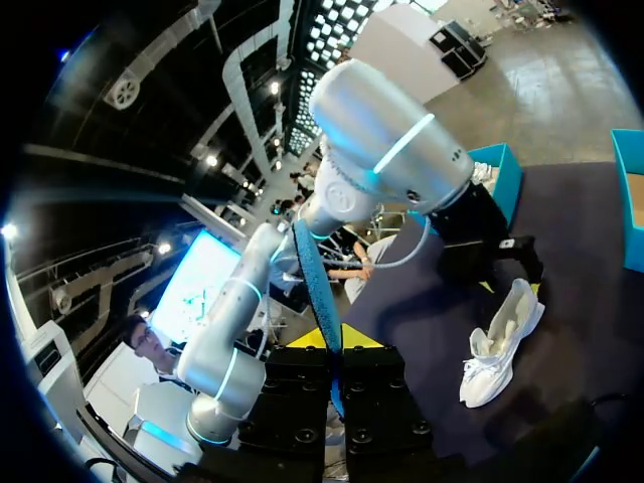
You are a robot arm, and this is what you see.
**Depth estimate for the shoe at (498, 347), please.**
0.33 meters

**So how far is the shoe at (498, 347) from the spot at pixel (463, 101)?**
4.40 meters

**How far is the spot at pixel (450, 128) from me, looking through this camera?**
2.75 meters

**Measured from the camera, is the spot at pixel (472, 318) farther than the spot at pixel (177, 191)? True or false?**
false

**Give the depth of the spot at pixel (201, 299) relative to the camera.**
1.53 meters

